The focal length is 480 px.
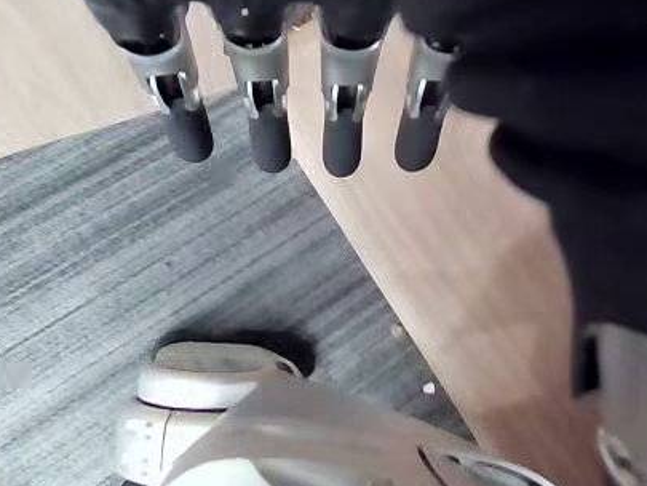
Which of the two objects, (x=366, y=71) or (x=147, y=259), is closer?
(x=366, y=71)

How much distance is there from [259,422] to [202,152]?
0.094m

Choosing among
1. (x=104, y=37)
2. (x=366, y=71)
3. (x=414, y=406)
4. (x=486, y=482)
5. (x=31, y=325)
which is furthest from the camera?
(x=414, y=406)

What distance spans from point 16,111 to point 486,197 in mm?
508

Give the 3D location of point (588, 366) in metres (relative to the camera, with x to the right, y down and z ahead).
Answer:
(0.033, 0.015, 0.059)

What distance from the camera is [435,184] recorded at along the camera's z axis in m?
0.591

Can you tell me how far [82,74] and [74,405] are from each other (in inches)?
14.04

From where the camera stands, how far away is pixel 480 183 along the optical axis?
0.601 m

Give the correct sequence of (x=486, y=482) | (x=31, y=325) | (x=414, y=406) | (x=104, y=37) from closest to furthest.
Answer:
(x=486, y=482) → (x=104, y=37) → (x=31, y=325) → (x=414, y=406)

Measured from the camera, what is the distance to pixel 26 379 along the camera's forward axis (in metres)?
0.540

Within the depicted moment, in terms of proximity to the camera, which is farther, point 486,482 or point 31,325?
point 31,325

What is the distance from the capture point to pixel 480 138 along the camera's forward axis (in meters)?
0.607

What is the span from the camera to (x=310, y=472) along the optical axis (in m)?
0.099

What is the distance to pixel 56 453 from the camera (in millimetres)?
536

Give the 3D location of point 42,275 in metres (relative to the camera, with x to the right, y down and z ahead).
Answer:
(-0.320, 0.037, 0.556)

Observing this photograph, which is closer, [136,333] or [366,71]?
[366,71]

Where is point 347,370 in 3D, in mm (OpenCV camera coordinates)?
(31, 160, 607)

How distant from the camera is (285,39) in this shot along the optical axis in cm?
13.9

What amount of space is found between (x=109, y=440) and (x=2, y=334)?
0.167 meters

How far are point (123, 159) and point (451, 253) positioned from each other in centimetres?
41.2

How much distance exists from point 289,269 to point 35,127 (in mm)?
309

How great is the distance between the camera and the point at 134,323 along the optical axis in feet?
1.864

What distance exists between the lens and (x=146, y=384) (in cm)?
53.8
